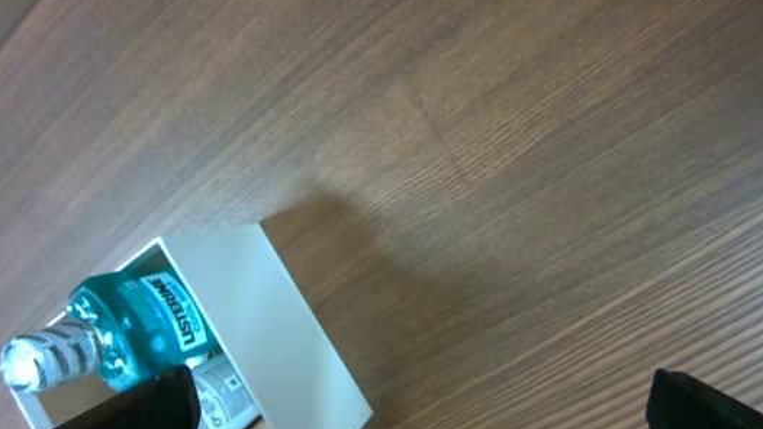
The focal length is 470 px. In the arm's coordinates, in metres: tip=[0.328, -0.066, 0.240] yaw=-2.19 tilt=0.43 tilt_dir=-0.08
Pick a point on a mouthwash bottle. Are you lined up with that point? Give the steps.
Mouthwash bottle: at (131, 329)
Spot straight below the gripper: (518, 245)
Error right in the image ≈ -0.213 m
Error up in the image ≈ -0.041 m
Image right, in the arm's axes = (cos(yaw), sin(yaw)) = (cos(-2.19), sin(-2.19)) = (-0.580, -0.814)
Image up, in the arm's axes = (-sin(yaw), cos(yaw)) = (0.814, -0.580)
Move = error right × image right + error up × image up = -0.213 × (-0.580, -0.814) + (-0.041) × (0.814, -0.580) = (0.090, 0.197) m
New position = tip + move = (0.328, -0.066) + (0.090, 0.197) = (0.418, 0.131) m
Distance to move = √(0.090² + 0.197²) = 0.217 m
Lined up (within 0.02 m)? 0.217 ≥ 0.02, so no
